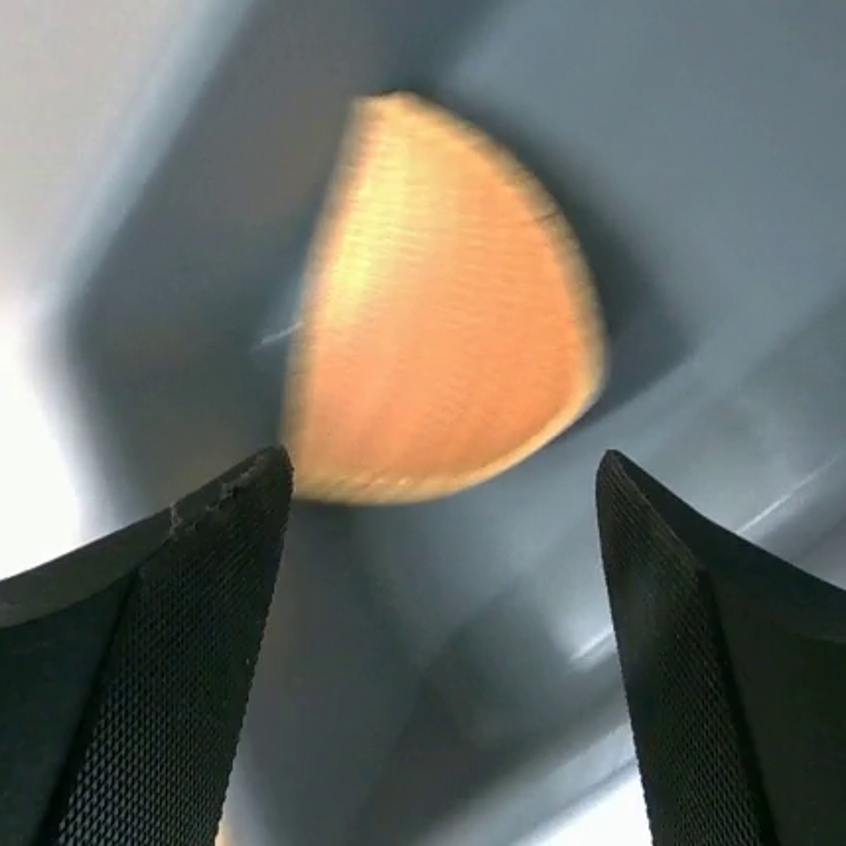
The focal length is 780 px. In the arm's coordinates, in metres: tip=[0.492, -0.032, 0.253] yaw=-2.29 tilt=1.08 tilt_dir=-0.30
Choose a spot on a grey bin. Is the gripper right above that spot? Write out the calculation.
Grey bin: at (797, 115)
Where the gripper would land: (789, 439)
Offset right in the picture ≈ 0.007 m
Offset up in the picture ≈ 0.143 m
Picture right, in the arm's axes = (cos(yaw), sin(yaw)) = (cos(-2.29), sin(-2.29)) = (-0.659, -0.752)
Picture up, in the arm's axes = (-sin(yaw), cos(yaw)) = (0.752, -0.659)
Move = offset right × picture right + offset up × picture up = 0.007 × (-0.659, -0.752) + 0.143 × (0.752, -0.659) = (0.103, -0.100) m
Goal = tip + move = (0.492, -0.032) + (0.103, -0.100) = (0.595, -0.132) m
Distance to move = √(0.103² + (-0.100)²) = 0.144 m
Lined up (within 0.02 m)? 0.144 ≥ 0.02, so no
